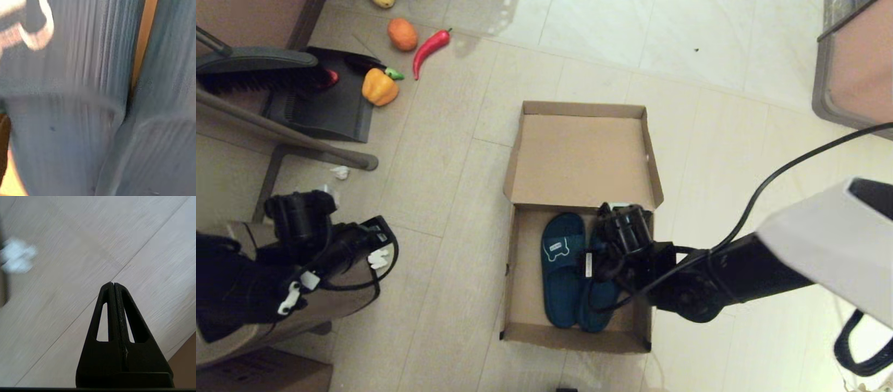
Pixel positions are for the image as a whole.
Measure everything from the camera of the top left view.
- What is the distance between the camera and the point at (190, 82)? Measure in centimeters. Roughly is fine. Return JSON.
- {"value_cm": 21}
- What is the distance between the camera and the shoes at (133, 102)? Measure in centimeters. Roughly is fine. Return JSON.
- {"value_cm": 24}
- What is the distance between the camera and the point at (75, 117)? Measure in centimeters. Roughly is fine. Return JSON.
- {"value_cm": 25}
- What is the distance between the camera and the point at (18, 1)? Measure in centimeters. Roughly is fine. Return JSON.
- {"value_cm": 22}
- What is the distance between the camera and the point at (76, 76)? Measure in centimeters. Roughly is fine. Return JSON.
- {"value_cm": 23}
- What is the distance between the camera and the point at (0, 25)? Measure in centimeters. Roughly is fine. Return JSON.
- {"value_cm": 22}
